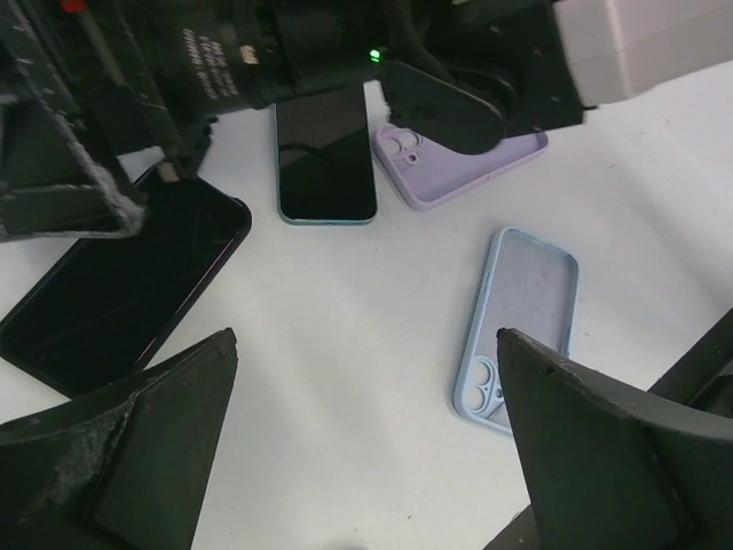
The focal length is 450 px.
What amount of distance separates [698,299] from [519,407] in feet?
1.15

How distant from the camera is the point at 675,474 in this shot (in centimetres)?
6.2

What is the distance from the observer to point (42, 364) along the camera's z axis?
0.24 metres

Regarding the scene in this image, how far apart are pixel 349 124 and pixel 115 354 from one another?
0.22 metres

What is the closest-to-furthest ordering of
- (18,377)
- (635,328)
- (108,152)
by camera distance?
(108,152) < (18,377) < (635,328)

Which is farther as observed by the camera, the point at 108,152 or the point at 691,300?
the point at 691,300

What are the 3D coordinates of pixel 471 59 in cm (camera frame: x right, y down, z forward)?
(3.8, -7.8, 16.6)

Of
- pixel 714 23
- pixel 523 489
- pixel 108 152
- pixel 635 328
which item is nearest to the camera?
pixel 714 23

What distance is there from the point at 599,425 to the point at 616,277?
328mm

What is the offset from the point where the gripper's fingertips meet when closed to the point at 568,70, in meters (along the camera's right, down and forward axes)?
(0.072, -0.088, 0.008)

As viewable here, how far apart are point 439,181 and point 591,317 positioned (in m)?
0.16

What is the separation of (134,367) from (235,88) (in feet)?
0.55

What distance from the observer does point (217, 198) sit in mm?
298

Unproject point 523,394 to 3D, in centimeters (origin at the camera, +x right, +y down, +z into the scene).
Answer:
(4.3, 3.4, 12.3)

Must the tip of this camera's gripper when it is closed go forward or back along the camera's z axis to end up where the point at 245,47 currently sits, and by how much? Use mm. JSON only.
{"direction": "forward", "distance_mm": 29}

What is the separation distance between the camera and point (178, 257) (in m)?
0.28

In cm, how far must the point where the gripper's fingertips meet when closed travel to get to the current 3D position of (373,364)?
15.3

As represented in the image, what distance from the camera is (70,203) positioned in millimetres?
191

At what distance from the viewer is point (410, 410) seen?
11.52 inches

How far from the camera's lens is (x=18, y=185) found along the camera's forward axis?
0.19 meters

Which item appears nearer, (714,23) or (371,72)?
(714,23)

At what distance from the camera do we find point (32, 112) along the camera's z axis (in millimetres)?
170

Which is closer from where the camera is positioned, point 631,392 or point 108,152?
point 631,392

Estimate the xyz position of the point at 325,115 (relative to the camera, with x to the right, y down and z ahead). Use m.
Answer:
(-0.032, -0.117, 0.338)

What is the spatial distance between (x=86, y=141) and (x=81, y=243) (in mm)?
125

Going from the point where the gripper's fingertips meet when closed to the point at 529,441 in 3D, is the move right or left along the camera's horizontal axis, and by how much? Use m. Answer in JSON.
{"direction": "right", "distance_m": 0.045}

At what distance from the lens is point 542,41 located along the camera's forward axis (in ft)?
0.50
